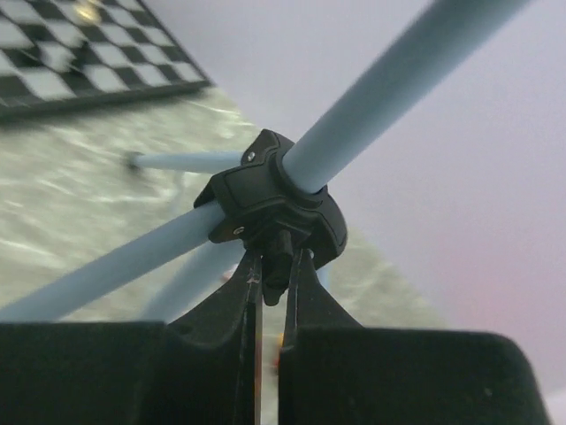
What's the distance to the point at x=431, y=296 from the camera position? -> 65.6 cm.
What's the range from the camera to the point at x=465, y=297? -> 63.0 cm.
How far off is the point at x=376, y=166 from whoever took this picture? -> 59.6 cm.
How far apart, point to point, are the point at x=141, y=266 and the point at x=431, y=296? -> 61.1 cm.
How far off is the point at x=4, y=165 from whoever took this picture? -> 34.8 cm.
Is the point at x=65, y=326 at less than 2 cm from the camera? Return a boolean. -> False
